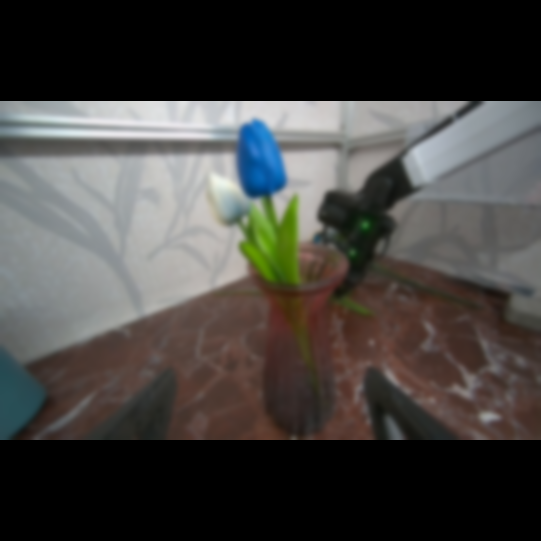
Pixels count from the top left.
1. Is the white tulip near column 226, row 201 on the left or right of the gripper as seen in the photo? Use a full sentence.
With respect to the fingers, the white tulip near column 226, row 201 is located on the left.
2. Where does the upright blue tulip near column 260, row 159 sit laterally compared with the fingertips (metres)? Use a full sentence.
The TCP must translate sideways to align with the upright blue tulip near column 260, row 159, by 0.005 m to the left.
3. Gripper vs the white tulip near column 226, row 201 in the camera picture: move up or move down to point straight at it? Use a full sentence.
To be aimed dead at the white tulip near column 226, row 201, I should move in my camera view up.
